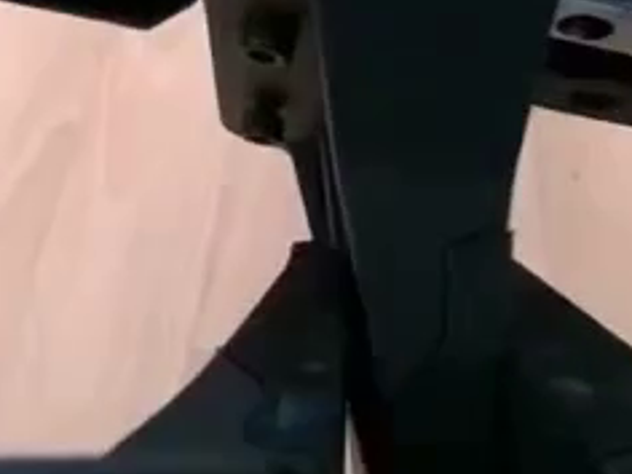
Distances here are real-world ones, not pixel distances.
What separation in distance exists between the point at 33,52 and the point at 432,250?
9.13 inches

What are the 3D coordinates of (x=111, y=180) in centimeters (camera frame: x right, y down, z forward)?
(-6.0, -1.7, 25.3)

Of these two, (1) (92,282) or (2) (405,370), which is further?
(1) (92,282)

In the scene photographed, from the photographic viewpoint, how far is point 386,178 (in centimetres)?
7.8

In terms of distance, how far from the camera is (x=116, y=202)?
0.249 m

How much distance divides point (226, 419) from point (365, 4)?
37mm

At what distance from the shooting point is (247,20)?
86 millimetres

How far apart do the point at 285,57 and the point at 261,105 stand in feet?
0.041

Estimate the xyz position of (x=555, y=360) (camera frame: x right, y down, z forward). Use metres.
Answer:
(0.020, 0.010, 0.075)

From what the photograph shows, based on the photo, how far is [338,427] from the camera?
0.073 m

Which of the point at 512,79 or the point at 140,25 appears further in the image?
the point at 140,25

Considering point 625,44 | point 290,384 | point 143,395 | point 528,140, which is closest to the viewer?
point 290,384

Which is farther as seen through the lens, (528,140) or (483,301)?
(528,140)

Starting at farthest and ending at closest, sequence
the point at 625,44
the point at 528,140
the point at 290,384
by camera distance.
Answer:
the point at 528,140
the point at 625,44
the point at 290,384

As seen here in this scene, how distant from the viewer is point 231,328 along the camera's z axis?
23.0cm

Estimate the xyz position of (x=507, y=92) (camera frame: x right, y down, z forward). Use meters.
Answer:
(0.017, -0.013, 0.077)

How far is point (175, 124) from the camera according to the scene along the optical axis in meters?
0.264

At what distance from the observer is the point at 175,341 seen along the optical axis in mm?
228

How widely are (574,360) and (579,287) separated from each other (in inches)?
6.82

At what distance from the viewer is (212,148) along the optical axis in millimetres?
260

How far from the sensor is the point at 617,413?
6.6 centimetres

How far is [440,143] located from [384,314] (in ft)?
0.053
